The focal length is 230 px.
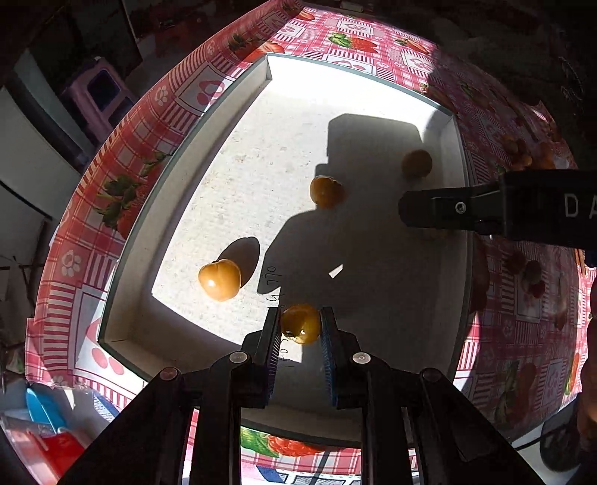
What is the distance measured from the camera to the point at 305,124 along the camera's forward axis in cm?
17.6

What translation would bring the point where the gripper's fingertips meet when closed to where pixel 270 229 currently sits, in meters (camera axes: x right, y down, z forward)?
(-0.019, -0.051, 0.016)

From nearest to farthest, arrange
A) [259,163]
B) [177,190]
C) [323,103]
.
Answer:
[177,190] < [259,163] < [323,103]

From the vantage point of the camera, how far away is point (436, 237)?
0.495 feet

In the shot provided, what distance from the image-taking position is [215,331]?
0.415 ft

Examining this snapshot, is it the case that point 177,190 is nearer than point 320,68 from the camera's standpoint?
Yes

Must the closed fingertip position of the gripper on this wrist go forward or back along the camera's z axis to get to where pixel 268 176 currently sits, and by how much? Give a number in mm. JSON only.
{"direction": "forward", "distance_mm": 28}

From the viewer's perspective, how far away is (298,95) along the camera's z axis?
18.8cm

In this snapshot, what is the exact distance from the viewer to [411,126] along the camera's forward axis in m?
0.190

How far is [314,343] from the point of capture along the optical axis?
129mm

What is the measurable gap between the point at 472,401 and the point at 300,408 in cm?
15.0

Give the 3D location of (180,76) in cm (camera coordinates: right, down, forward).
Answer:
(-10.9, -16.0, 13.9)

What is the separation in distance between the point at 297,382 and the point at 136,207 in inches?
6.46

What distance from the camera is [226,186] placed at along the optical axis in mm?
154

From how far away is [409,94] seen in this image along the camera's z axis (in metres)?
0.168

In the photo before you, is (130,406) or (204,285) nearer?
(130,406)

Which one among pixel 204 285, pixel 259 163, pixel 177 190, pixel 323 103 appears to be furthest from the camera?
pixel 323 103

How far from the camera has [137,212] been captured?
0.138m

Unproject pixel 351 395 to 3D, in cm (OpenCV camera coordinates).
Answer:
(1.6, 4.6, 6.4)

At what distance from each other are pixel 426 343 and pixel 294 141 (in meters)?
0.181

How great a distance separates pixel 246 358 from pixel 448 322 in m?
0.125

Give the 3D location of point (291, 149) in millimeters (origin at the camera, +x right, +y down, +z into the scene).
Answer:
(-7, -82, 167)

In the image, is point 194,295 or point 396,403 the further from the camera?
point 194,295

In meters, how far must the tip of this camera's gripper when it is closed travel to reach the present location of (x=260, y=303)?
0.025

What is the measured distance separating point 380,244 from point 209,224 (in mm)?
116

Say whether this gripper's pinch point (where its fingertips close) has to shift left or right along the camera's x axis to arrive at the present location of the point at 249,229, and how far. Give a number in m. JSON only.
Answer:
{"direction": "left", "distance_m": 0.033}

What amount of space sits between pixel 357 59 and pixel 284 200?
0.267m
